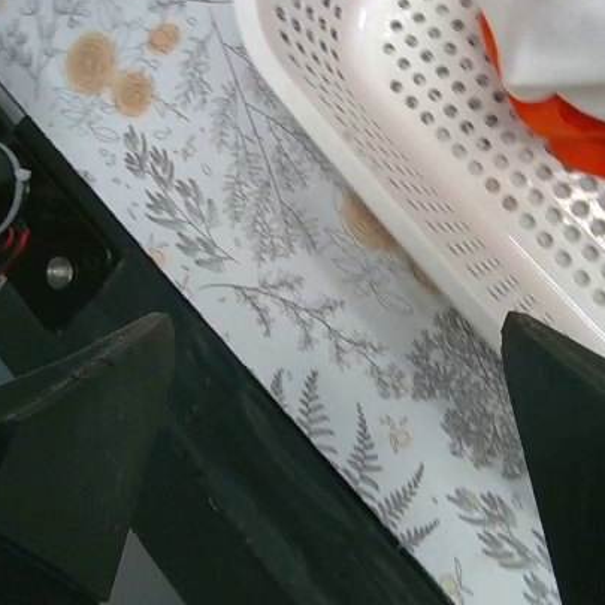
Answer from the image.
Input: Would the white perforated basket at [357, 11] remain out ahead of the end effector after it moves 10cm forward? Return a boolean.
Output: true
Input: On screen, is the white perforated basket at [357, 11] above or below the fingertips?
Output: above
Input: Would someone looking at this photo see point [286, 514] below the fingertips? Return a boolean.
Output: true
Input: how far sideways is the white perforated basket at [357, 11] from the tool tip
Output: 0.8cm to the right
